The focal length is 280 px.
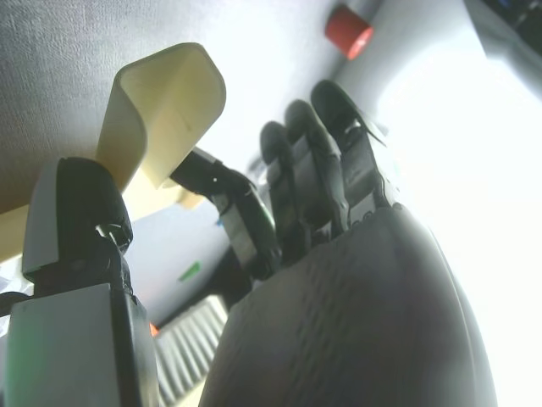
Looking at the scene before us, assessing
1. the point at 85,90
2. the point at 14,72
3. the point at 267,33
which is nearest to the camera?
the point at 14,72

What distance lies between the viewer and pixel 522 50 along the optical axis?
26.7 cm

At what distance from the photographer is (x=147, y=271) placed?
1.215ft

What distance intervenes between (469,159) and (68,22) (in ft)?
1.127

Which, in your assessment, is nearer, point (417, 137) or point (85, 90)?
point (85, 90)

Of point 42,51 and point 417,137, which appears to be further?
point 417,137

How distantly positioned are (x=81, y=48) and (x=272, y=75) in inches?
6.08

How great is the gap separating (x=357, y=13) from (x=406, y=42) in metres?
0.057

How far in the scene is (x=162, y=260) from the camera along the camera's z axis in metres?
0.380

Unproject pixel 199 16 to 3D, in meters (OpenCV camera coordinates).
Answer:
(-0.045, -0.101, 0.139)

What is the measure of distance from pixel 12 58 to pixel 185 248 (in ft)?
1.161

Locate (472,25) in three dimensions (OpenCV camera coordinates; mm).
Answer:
(154, -162, 231)

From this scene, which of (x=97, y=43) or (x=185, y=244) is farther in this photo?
(x=185, y=244)

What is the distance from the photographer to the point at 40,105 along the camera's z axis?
112mm

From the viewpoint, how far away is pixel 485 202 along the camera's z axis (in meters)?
0.323

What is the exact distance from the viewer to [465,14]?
23.0cm

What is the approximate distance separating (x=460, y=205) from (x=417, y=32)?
0.660 feet

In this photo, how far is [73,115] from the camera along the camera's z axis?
127 millimetres

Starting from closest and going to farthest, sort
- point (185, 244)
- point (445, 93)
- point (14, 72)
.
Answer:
point (14, 72), point (445, 93), point (185, 244)

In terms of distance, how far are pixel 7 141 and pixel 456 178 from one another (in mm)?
378

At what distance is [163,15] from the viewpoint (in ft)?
0.405

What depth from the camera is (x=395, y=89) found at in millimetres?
305

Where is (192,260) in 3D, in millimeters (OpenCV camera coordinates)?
(-177, 80, 507)
